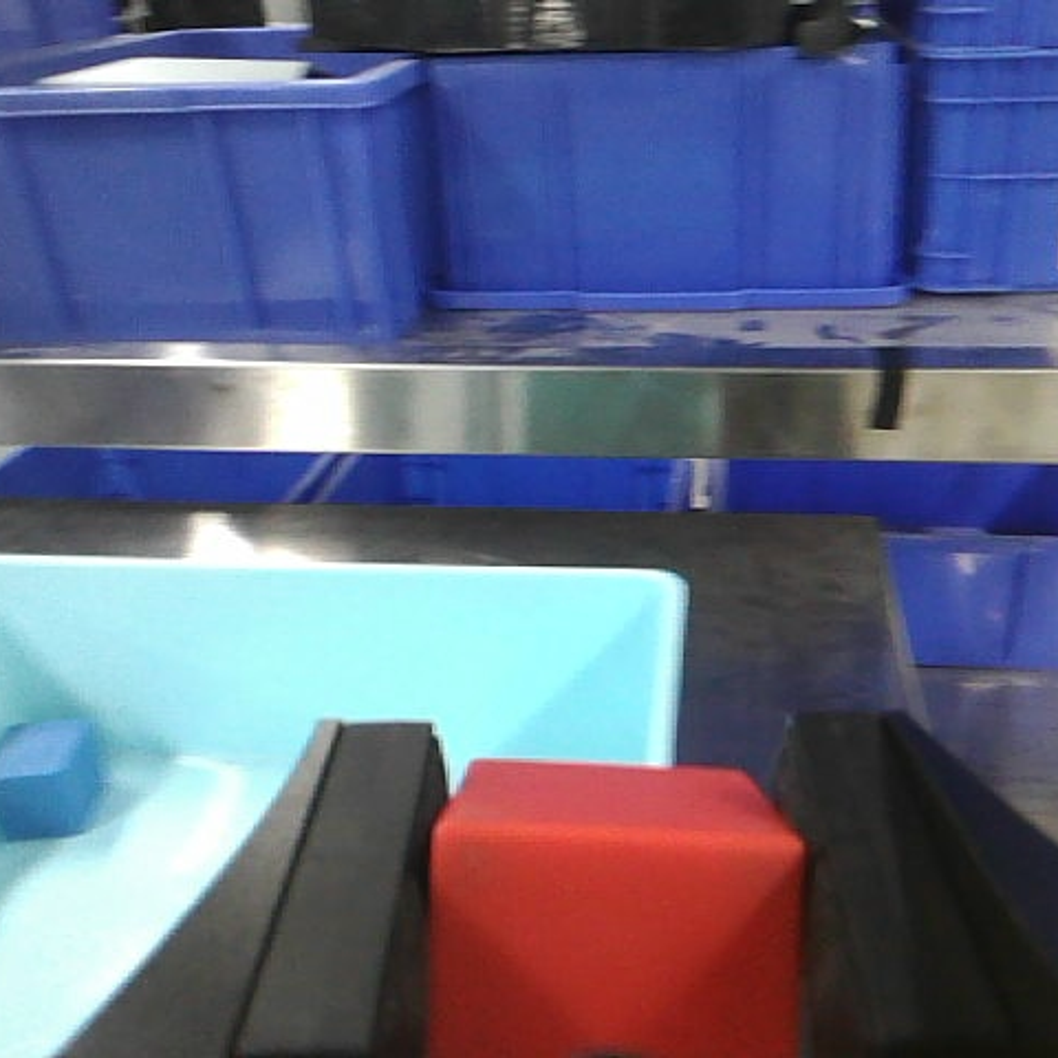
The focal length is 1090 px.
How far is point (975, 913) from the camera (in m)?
0.082
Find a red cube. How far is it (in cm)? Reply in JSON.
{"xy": [618, 904], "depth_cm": 9.9}
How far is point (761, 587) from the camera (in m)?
0.615
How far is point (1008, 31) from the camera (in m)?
0.714
